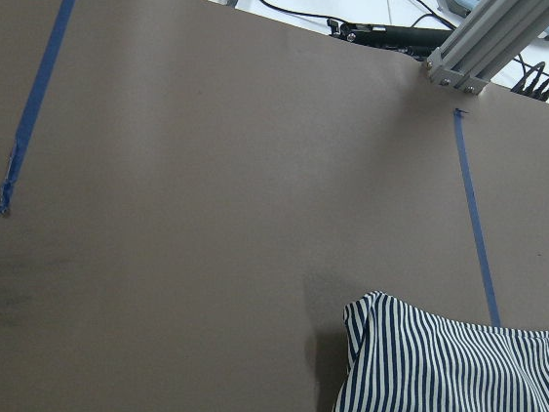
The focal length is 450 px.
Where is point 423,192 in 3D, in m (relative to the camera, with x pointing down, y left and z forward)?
(-0.013, -0.142, 0.432)

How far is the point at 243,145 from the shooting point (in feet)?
1.27

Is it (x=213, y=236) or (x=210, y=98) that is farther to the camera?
(x=210, y=98)

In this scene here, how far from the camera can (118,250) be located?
1.039 ft

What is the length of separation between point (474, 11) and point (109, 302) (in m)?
0.42

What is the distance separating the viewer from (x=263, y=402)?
0.30 metres

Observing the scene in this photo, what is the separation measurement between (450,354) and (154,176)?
0.863 ft

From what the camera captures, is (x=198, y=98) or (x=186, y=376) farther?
(x=198, y=98)

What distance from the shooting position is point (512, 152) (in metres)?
0.50

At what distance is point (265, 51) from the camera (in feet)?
1.46

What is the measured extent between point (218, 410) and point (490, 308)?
0.834 ft

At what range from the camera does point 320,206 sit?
0.39 meters

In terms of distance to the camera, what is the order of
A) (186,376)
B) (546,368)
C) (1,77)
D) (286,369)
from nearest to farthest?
(186,376), (286,369), (1,77), (546,368)

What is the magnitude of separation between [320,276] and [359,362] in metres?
0.07

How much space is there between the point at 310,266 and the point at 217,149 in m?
0.12

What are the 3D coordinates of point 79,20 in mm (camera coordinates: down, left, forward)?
(-159, 167, 389)

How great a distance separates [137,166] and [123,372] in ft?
0.49

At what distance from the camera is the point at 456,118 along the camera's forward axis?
0.49 m

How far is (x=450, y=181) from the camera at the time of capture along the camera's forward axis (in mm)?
451

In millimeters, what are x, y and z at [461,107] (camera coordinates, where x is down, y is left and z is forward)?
(-110, -210, 506)

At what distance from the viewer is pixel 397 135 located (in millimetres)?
455

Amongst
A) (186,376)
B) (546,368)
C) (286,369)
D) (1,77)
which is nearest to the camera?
(186,376)

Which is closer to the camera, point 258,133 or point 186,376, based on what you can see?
point 186,376
